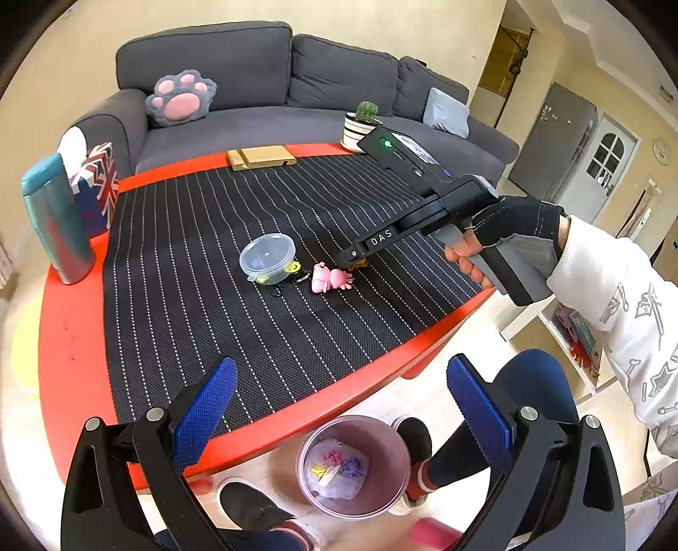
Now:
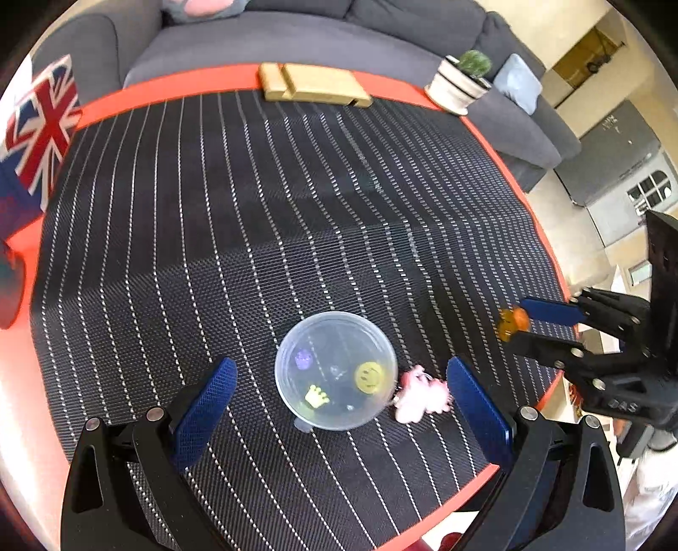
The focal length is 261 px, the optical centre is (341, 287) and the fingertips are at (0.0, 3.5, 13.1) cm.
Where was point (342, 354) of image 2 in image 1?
[270, 248]
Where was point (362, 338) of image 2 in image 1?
[281, 241]
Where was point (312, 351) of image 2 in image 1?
[256, 249]
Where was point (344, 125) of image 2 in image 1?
[280, 176]
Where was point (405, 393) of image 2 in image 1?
[314, 275]
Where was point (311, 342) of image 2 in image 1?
[255, 247]
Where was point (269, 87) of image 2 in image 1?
[233, 163]
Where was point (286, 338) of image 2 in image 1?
[244, 249]
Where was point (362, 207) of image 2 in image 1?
[288, 209]
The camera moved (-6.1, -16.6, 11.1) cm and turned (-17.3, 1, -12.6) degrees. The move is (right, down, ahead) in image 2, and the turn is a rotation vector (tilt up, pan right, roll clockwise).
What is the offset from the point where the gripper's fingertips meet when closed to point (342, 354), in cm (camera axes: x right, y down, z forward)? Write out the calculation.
Same point in image 1: (270, 248)
Lens distortion: small
With the camera's turn undone = (270, 248) rotated by (17.3, -1, 12.6) degrees = (278, 143)
Shift in y = 143 - 354 = -211 px
Pixels from centre = 143 - 287 = -144 px
Depth = (focal length * move down - pixels from centre * move ahead) / shift = (261 * (-16.6) - (-144) * 11.1) / (-211) = (-4332.6 - (-1598.4)) / (-211) = -2734.2 / (-211) = 13.0 cm
Right of the camera = (x - centre x) * depth / focal length = (342 - 341) * 13.0 / 261 = 0.0 cm
Down from the camera = (y - centre y) * depth / focal length = (354 - 287) * 13.0 / 261 = 3.3 cm
From the fingertips = (right, down, depth) - fingertips = (0.0, 3.3, 13.0) - (0.0, 3.5, 13.1) = (0.0, -0.2, -0.1) cm
Between the fingers? yes
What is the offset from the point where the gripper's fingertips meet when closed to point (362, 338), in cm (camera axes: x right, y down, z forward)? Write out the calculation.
Same point in image 1: (281, 241)
Lens distortion: small
With the camera's turn undone = (281, 241) rotated by (17.3, -1, 12.6) degrees = (291, 138)
Shift in y = 138 - 338 = -200 px
Pixels from centre = 138 - 287 = -149 px
Depth = (focal length * move down - pixels from centre * move ahead) / shift = (261 * (-16.6) - (-149) * 11.1) / (-200) = (-4332.6 - (-1653.9)) / (-200) = -2678.7 / (-200) = 13.4 cm
Right of the camera = (x - centre x) * depth / focal length = (362 - 341) * 13.4 / 261 = 1.1 cm
Down from the camera = (y - centre y) * depth / focal length = (338 - 287) * 13.4 / 261 = 2.6 cm
From the fingertips = (right, down, depth) - fingertips = (1.1, 2.6, 13.4) - (0.0, 3.5, 13.1) = (1.1, -0.9, 0.3) cm
Between the fingers? maybe
